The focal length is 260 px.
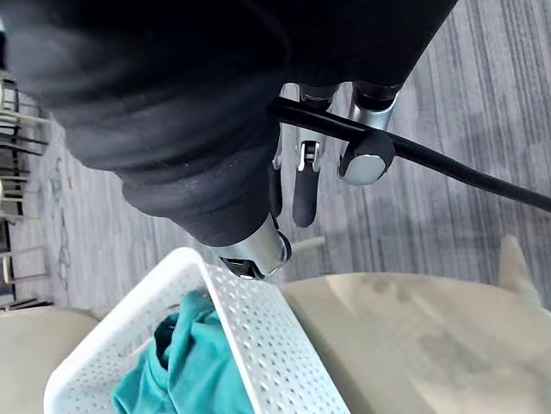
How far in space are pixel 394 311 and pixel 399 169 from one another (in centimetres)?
56.0

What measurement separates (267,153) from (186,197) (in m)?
0.023

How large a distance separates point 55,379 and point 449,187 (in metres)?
0.805

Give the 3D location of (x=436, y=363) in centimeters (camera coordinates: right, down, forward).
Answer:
(14.0, 12.4, 21.7)

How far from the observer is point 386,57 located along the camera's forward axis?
7.6 centimetres

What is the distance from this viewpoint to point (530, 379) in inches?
7.01

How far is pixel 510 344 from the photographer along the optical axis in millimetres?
185

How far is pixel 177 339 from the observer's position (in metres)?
0.244

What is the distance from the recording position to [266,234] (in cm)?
8.7

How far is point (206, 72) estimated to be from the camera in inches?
1.73

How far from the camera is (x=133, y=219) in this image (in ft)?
5.294

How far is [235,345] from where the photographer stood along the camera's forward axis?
187 mm

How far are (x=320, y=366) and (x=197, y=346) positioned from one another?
0.117 m

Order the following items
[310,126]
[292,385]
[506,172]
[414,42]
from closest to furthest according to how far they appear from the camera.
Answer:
[414,42] → [310,126] → [292,385] → [506,172]

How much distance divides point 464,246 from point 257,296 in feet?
1.963

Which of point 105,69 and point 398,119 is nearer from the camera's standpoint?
point 105,69

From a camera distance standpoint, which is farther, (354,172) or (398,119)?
(398,119)

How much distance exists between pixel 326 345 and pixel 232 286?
0.435 ft

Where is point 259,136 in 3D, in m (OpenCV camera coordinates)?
(-0.002, -0.019, 0.062)

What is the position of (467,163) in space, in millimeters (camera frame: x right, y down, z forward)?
(470, -128, 617)

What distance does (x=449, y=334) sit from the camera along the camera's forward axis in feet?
0.686

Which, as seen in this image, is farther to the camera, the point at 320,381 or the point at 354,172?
the point at 320,381

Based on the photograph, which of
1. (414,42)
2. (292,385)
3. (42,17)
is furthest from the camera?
(292,385)
